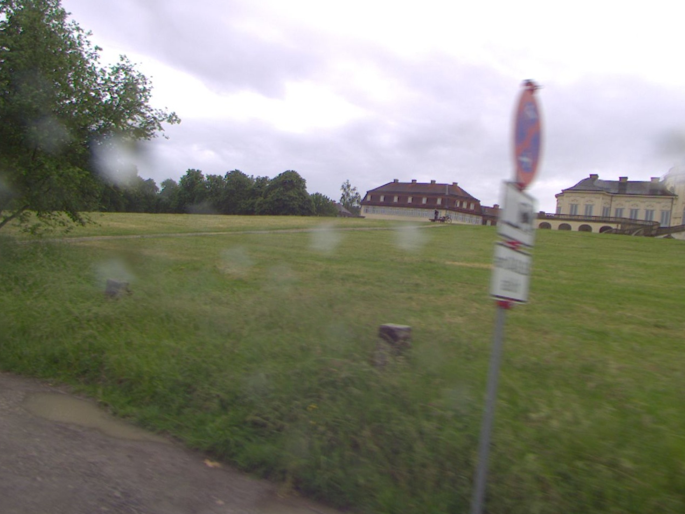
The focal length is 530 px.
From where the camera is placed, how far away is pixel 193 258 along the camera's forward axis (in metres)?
14.5

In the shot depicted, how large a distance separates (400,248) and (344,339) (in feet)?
52.9

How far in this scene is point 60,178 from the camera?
532 inches

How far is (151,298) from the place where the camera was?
25.2ft

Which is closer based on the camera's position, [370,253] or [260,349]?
[260,349]

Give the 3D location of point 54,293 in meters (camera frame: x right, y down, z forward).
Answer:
(-4.22, 0.52, 7.91)

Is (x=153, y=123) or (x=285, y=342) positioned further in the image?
(x=153, y=123)

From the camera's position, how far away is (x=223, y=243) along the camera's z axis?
1944 cm

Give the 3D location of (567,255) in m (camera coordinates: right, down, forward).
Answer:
(9.93, -0.08, 23.17)

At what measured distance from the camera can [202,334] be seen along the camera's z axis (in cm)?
662

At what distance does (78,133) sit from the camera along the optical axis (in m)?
14.3

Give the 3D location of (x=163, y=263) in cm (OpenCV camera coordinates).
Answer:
(-438, 16, 1315)

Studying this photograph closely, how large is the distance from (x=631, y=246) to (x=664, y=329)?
24519 millimetres

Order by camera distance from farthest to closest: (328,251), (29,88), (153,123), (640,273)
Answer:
(328,251), (640,273), (153,123), (29,88)

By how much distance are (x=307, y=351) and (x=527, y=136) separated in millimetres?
3275

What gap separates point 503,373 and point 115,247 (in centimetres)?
1502

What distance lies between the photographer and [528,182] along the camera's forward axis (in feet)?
11.2

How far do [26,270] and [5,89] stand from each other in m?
4.24

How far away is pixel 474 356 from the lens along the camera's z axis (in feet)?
18.4

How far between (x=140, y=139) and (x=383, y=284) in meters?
8.34

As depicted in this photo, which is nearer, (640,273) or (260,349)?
(260,349)

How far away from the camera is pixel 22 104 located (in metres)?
11.5

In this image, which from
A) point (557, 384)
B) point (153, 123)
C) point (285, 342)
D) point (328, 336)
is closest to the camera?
point (557, 384)
